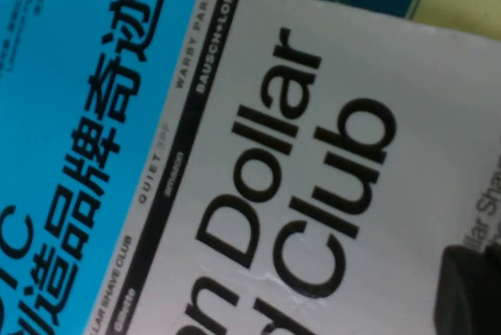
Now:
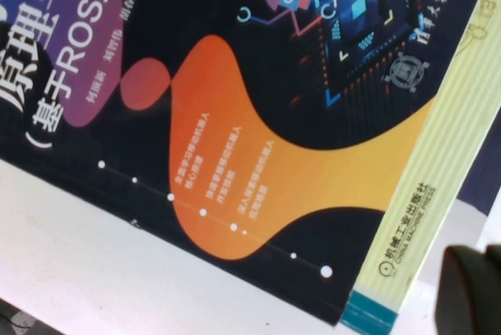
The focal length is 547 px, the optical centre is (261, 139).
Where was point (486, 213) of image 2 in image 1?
out of view
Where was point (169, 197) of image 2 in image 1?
out of view
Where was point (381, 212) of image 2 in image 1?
out of view
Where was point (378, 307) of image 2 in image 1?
out of view
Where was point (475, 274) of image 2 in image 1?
on the gripper
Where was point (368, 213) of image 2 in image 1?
out of view
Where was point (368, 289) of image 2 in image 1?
out of view
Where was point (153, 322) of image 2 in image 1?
out of view
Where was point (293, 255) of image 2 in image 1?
out of view
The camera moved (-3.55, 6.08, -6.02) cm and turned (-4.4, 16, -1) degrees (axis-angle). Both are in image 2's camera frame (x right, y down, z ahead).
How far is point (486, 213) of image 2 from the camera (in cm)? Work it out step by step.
Match in image 1: out of view, so can't triangulate
Depth ≈ 27.9 cm
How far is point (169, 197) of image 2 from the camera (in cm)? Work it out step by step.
Match in image 1: out of view, so can't triangulate
Depth ≈ 24.7 cm
